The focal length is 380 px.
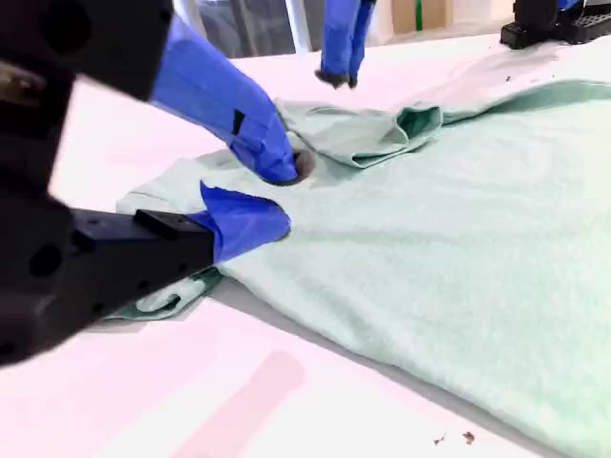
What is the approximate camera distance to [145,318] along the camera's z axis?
26.2 cm

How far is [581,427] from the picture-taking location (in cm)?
15.6

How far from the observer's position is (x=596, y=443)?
151mm

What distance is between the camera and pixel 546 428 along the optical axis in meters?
0.158

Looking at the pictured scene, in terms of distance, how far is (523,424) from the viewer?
0.161 m

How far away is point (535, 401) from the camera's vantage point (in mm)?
167
